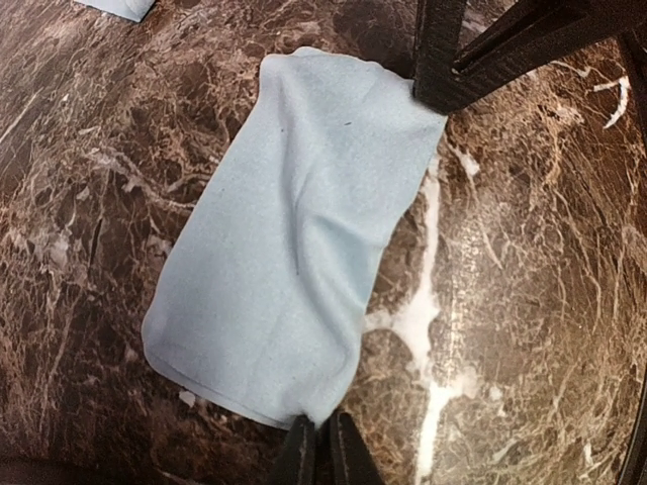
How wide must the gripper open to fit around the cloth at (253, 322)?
2.4 inches.
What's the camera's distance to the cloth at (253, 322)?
4.0 inches.
